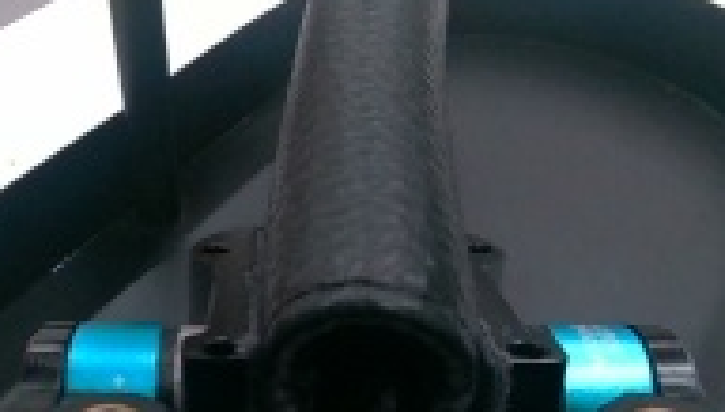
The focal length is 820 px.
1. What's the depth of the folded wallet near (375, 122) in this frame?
7.5 centimeters
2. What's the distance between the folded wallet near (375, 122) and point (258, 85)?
18.3 centimeters
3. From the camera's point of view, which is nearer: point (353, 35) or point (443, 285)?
point (443, 285)
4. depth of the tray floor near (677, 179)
24.4 centimeters
